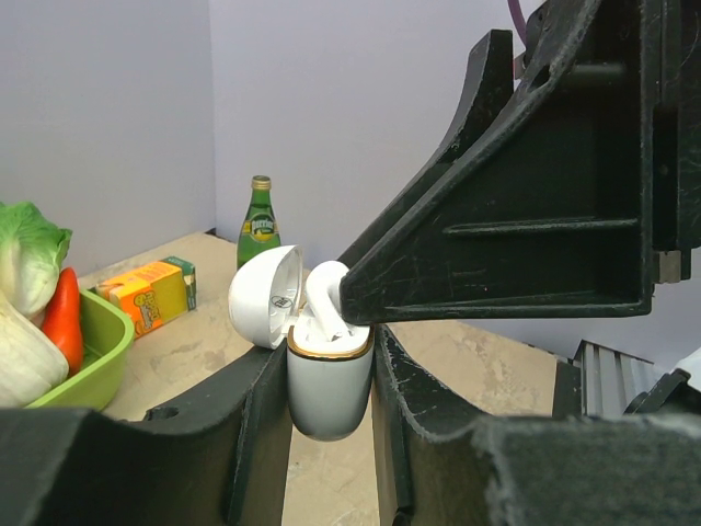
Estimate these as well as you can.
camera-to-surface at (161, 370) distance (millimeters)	503
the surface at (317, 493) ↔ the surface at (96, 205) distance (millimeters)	545
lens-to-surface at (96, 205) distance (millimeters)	655
